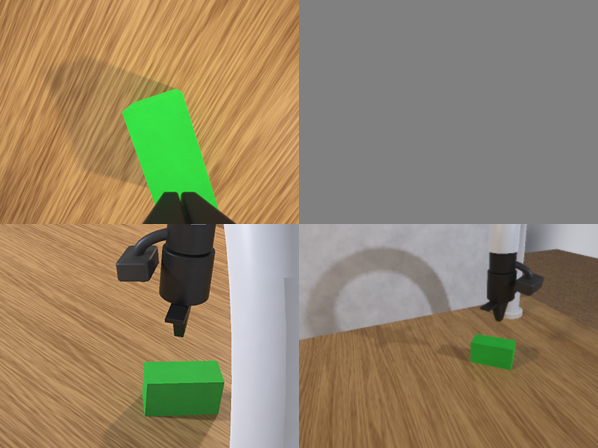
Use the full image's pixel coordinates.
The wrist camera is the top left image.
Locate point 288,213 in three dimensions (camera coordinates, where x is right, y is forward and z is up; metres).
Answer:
(0.155, 0.223, -0.113)

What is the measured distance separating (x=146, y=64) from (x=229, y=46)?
0.084 metres

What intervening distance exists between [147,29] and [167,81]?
2.18 inches

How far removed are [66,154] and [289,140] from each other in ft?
0.788

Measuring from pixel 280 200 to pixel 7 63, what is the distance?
33.0 centimetres

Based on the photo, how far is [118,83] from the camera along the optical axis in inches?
8.26

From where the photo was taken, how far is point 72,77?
0.694 ft

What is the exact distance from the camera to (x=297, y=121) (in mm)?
206

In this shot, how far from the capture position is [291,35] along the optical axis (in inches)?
7.61

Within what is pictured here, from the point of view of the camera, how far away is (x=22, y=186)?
235mm

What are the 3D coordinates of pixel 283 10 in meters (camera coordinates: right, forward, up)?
(0.126, 0.190, 0.096)

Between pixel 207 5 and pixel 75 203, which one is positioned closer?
pixel 207 5

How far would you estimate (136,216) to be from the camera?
233 mm

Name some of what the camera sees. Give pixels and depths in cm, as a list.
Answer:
- block (168, 146): 15.4 cm

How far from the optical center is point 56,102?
8.54 inches

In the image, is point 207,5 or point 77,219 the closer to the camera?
point 207,5

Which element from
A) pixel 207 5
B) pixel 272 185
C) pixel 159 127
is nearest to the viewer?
pixel 159 127

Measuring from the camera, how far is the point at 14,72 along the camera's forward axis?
21.4cm
